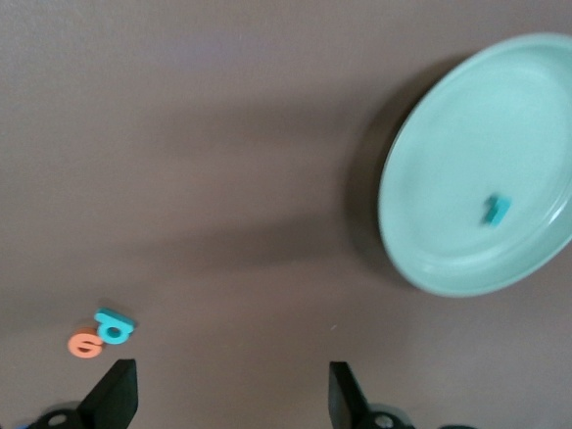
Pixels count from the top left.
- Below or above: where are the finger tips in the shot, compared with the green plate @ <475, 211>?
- Below.
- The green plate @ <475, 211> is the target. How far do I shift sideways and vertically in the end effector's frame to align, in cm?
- 19.2 centimeters to the right; 6.3 centimeters up.
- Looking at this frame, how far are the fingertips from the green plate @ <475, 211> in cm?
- Roughly 25.7 centimeters.
